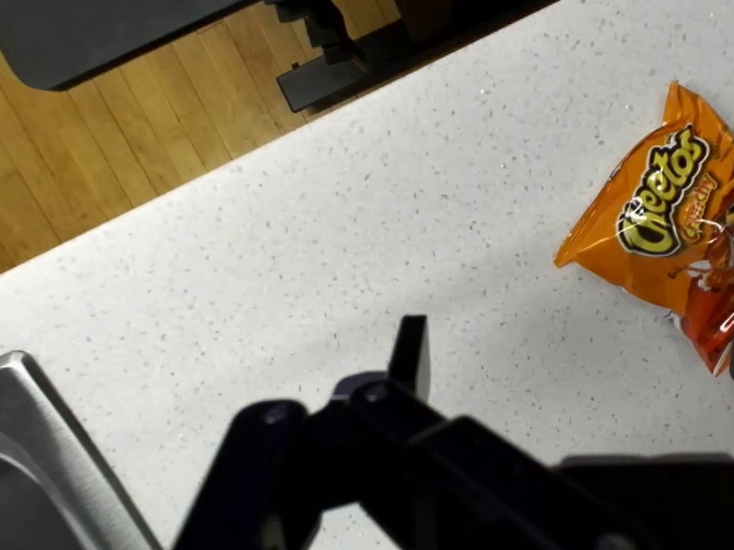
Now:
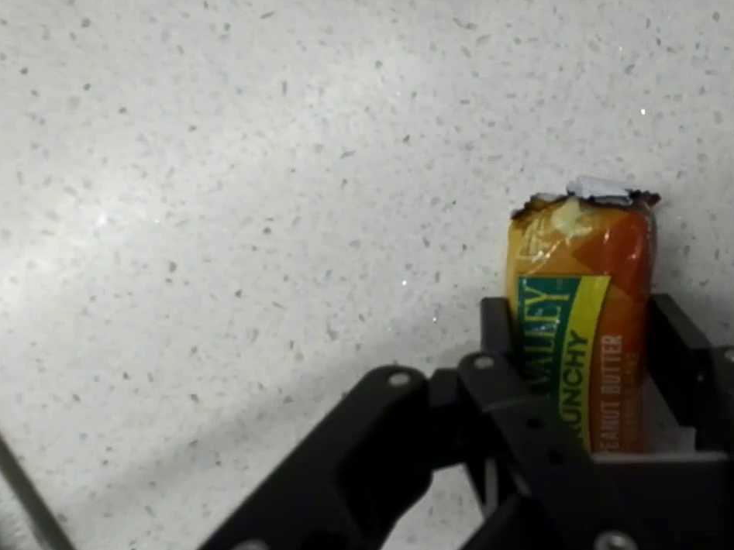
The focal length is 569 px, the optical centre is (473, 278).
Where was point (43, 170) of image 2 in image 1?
[180, 419]
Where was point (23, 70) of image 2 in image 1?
[172, 373]
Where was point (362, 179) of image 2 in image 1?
hidden
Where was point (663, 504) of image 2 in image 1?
on the gripper
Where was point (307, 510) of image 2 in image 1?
on the gripper
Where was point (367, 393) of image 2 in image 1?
on the gripper
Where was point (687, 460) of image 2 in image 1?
on the gripper
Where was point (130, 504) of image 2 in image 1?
out of view
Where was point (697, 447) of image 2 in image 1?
on the gripper
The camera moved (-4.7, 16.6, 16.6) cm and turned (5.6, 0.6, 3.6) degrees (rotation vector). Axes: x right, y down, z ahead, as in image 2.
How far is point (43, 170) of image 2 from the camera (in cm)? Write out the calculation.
Match in image 1: (180, 419)
Lens distortion: small
Corrected for the turn = (180, 419) rotated by (-5.6, -0.6, -3.6) degrees = (175, 500)
Shift in y = 500 − 170 = 330 px
Pixels from centre = 500 − 278 = 222 px
Depth = (focal length × move down − pixels from centre × move ahead) ÷ shift = (569 × 16.6 − 222 × 16.6) ÷ 330 = (9445.4 − 3685.2) ÷ 330 = 5760.2 ÷ 330 = 17.5 cm
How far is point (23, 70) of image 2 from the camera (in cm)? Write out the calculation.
Match in image 1: (172, 373)
Lens distortion: small
Corrected for the turn = (172, 373) rotated by (-5.6, -0.6, -3.6) degrees = (166, 452)
Shift in y = 452 − 70 = 382 px
Pixels from centre = 452 − 278 = 174 px
Depth = (focal length × move down − pixels from centre × move ahead) ÷ shift = (569 × 16.6 − 174 × 16.6) ÷ 382 = (9445.4 − 2888.4) ÷ 382 = 6557 ÷ 382 = 17.2 cm
